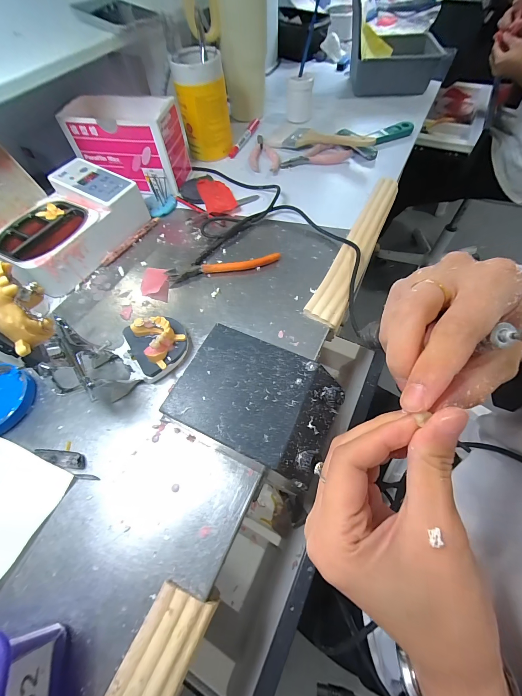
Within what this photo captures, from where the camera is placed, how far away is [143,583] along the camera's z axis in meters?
0.214

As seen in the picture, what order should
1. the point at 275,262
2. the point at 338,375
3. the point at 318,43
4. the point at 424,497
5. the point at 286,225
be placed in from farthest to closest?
1. the point at 318,43
2. the point at 338,375
3. the point at 286,225
4. the point at 275,262
5. the point at 424,497

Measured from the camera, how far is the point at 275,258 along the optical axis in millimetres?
377

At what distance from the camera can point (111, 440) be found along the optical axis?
0.881 ft

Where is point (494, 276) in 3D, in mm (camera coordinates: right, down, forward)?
(116, -36, 138)

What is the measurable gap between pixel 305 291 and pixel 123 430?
0.259 m

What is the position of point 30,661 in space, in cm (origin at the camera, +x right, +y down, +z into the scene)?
(-13.7, 18.6, 16.5)

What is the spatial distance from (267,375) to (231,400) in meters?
0.032

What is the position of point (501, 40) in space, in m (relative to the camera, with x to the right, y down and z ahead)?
(0.649, -0.829, 0.747)

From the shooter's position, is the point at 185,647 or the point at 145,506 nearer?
the point at 185,647

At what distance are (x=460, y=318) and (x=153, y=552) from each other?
26.9 cm

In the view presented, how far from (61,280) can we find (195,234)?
18.8 cm

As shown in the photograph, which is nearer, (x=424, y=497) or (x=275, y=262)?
(x=424, y=497)

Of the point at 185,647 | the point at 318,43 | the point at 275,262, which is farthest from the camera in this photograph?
the point at 318,43

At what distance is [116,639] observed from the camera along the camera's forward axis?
7.84 inches

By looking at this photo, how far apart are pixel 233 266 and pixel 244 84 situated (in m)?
0.405

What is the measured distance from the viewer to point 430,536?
0.384ft

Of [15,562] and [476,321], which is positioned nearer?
[476,321]

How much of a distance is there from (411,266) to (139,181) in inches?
50.69

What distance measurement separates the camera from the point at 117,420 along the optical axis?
0.279 m

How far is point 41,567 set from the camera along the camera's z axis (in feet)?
0.720

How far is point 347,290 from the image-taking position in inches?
13.83

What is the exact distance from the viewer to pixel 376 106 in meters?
0.625
